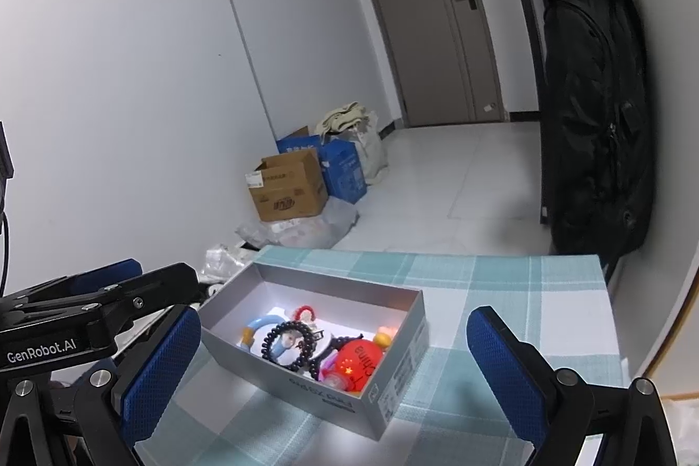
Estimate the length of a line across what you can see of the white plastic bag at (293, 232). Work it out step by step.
Real span ~ 44.4 cm
Opposite edges: (253, 245), (357, 214)
Span in pixels = sqrt((357 - 253)**2 + (245 - 214)**2) = 109 px
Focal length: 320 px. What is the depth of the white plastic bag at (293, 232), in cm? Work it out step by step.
Distance from the camera = focal length * real span / span in pixels = 320 * 44.4 / 109 = 130.3 cm
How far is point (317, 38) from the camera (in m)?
1.71
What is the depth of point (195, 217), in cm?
112.5
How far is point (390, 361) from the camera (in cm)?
18.0
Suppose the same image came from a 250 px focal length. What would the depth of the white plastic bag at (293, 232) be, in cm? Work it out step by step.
Distance from the camera = focal length * real span / span in pixels = 250 * 44.4 / 109 = 101.8 cm
